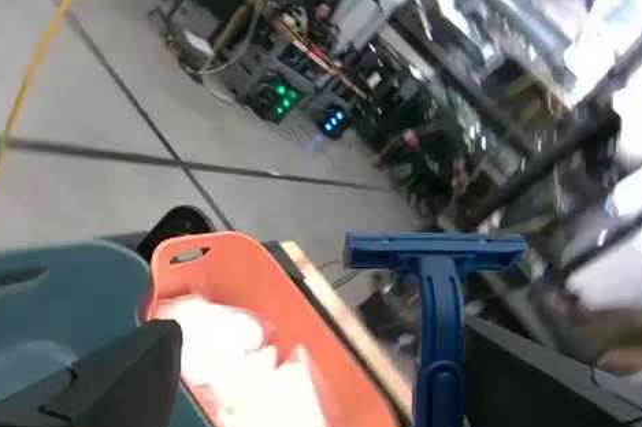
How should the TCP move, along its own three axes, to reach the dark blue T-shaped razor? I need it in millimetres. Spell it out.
Right: thirty millimetres, up: seventeen millimetres, forward: five millimetres.
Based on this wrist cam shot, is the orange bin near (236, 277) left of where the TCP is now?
Yes.
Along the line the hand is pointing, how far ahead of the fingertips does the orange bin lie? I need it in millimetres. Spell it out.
Two hundred twenty-nine millimetres.
